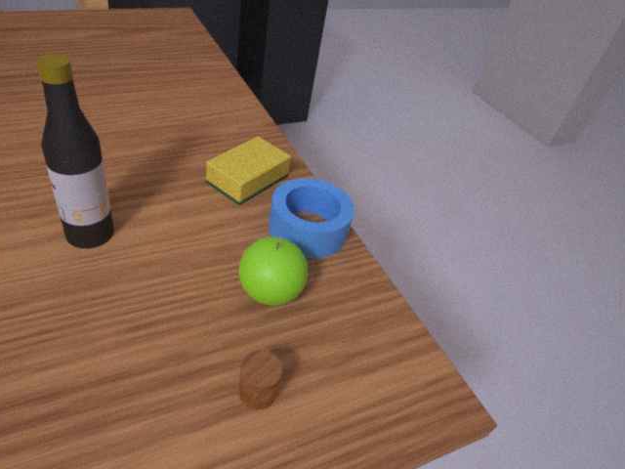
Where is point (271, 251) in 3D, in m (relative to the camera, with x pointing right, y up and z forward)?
(-0.045, -0.019, 0.529)

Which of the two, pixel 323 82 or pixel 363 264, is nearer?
pixel 363 264

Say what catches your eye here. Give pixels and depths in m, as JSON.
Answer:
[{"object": "sponge", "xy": [247, 170], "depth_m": 0.687}, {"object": "bottle", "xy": [73, 158], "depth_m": 0.492}, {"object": "cylinder", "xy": [259, 379], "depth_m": 0.446}]

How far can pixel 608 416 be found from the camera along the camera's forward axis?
1.265m

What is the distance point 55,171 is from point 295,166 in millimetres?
380

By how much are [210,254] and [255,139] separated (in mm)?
229

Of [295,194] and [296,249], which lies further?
[295,194]

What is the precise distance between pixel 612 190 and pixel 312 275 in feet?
6.370

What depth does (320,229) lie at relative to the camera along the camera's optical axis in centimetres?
60.9

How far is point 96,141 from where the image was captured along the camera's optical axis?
510 millimetres

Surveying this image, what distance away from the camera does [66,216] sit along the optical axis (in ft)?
1.791

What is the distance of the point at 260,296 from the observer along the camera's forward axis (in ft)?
1.742

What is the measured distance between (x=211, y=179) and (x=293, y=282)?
254 mm

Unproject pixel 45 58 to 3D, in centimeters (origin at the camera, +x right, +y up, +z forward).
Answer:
(-26.0, 17.2, 44.8)

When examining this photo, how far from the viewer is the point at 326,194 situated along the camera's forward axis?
2.213 ft

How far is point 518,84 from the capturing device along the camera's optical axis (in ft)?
7.650

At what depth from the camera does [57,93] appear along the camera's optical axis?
45.4 centimetres
